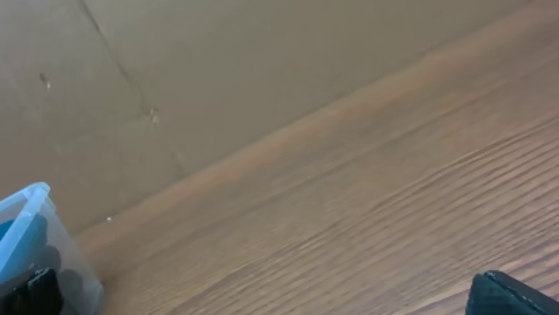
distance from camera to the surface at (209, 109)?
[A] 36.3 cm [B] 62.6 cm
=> [B] 62.6 cm
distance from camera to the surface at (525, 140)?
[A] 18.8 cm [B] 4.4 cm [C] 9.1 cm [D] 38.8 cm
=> [D] 38.8 cm
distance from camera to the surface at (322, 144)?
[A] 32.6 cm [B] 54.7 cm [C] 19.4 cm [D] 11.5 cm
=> [B] 54.7 cm
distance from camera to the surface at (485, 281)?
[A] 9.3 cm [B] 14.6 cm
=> [A] 9.3 cm
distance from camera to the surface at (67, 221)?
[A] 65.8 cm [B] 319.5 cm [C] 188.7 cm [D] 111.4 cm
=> [A] 65.8 cm
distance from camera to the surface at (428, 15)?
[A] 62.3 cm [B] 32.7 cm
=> [A] 62.3 cm
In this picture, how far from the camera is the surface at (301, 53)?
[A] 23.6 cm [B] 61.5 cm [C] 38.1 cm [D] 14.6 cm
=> [B] 61.5 cm
